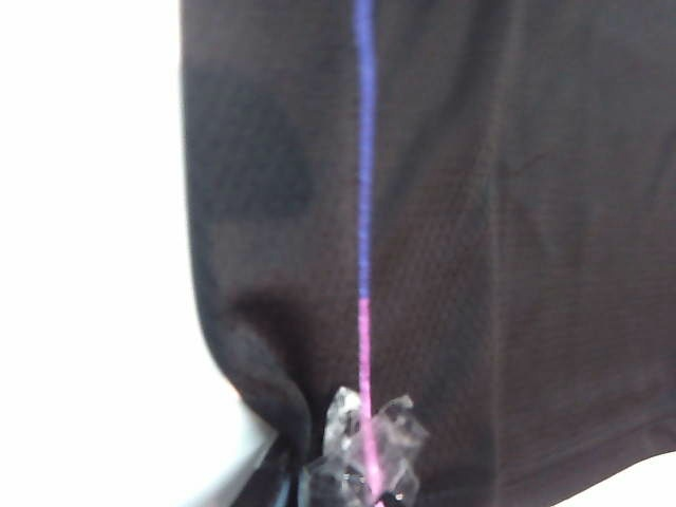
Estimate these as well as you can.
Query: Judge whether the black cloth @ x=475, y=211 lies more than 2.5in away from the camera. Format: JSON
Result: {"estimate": true}
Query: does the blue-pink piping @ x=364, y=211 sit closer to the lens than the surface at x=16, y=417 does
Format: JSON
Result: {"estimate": false}
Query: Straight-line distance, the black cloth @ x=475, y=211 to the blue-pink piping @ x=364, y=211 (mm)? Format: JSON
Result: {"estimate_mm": 40}
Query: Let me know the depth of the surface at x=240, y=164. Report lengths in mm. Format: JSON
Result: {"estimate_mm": 96}
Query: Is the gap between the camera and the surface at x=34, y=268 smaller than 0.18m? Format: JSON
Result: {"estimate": true}
